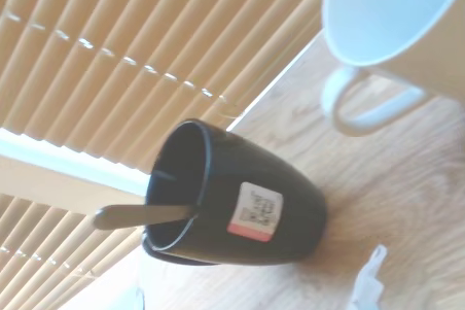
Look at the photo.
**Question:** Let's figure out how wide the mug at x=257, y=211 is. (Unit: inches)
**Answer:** The mug at x=257, y=211: about 3.0 in.

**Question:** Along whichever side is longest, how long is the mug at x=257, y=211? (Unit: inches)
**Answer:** I make the mug at x=257, y=211 about 4.7 in.

